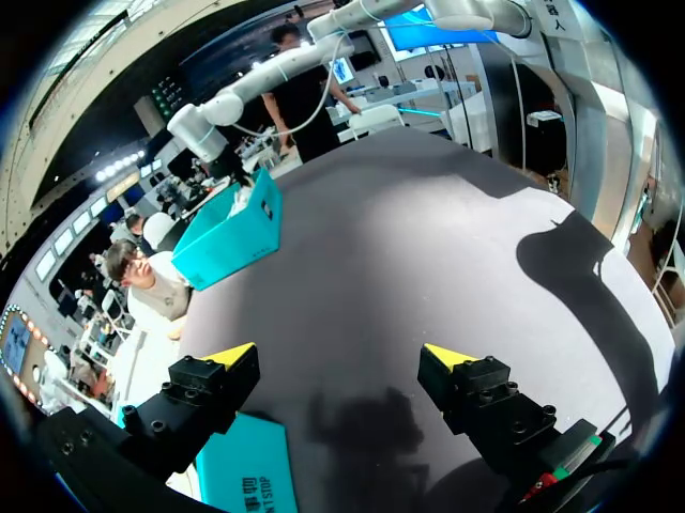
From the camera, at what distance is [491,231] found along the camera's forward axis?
33.3 cm

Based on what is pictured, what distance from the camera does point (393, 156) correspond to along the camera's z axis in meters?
0.696

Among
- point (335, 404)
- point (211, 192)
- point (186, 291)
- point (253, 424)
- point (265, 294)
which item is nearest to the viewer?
point (253, 424)

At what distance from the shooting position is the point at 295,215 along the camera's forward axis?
654 millimetres

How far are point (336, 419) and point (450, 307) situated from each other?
21.1 cm

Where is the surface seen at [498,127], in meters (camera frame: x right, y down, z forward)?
(1.353, -1.152, 1.330)

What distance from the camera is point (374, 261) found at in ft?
1.313

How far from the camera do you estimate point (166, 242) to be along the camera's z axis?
1.545 m

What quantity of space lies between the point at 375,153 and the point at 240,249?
1.942 ft

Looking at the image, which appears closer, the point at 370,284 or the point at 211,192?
the point at 370,284

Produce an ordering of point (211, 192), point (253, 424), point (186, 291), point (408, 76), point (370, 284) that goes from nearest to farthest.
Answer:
point (253, 424) < point (370, 284) < point (186, 291) < point (211, 192) < point (408, 76)

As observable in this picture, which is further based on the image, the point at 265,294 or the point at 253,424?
the point at 265,294

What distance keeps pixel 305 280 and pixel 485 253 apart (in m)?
0.330

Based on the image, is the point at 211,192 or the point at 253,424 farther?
the point at 211,192

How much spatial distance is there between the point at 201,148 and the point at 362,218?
501 mm

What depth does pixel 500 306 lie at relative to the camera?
0.806ft

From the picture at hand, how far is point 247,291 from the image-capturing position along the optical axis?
49.0 centimetres

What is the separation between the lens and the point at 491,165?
46.1cm

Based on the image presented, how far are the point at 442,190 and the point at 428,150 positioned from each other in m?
0.275

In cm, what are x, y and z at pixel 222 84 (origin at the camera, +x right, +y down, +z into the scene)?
(-300.6, -450.4, 382.9)

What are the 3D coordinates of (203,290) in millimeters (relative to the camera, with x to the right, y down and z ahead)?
(-406, 84, 584)

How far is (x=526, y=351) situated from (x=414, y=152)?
0.672m

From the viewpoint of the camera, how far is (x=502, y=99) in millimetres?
1129
